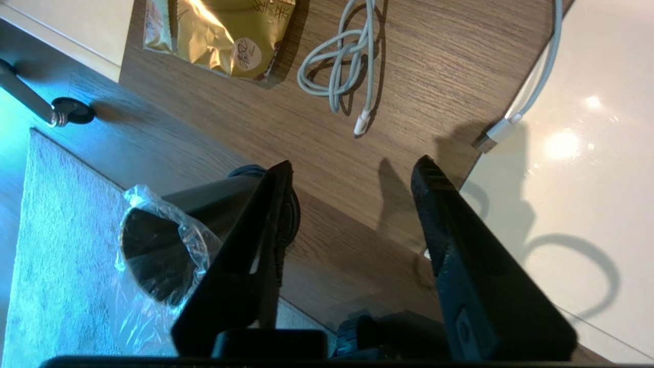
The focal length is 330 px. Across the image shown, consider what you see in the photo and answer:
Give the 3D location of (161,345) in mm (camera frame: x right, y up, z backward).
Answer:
(-277, -266, -542)

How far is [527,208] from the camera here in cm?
25.5

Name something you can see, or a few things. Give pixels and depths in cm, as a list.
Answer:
- wrapper [219, 35]: 24.9 cm

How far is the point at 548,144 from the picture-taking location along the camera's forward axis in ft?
0.795

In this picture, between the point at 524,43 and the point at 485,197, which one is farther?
the point at 485,197

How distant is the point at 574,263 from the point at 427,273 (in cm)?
47.5

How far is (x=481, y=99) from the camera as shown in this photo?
0.251m

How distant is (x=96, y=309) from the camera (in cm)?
114.6

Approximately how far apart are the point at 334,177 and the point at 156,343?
468 mm

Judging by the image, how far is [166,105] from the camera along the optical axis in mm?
355

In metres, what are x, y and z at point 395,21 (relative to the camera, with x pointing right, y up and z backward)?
(0.054, 0.131, -0.260)

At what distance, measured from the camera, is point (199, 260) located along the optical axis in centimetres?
50.2

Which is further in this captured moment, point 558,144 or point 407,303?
point 407,303

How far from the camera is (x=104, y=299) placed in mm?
1117

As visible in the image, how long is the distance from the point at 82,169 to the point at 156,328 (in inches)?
29.42

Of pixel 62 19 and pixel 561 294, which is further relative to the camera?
pixel 62 19

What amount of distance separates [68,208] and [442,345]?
122.2cm

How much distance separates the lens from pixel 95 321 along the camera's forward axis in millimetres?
1161
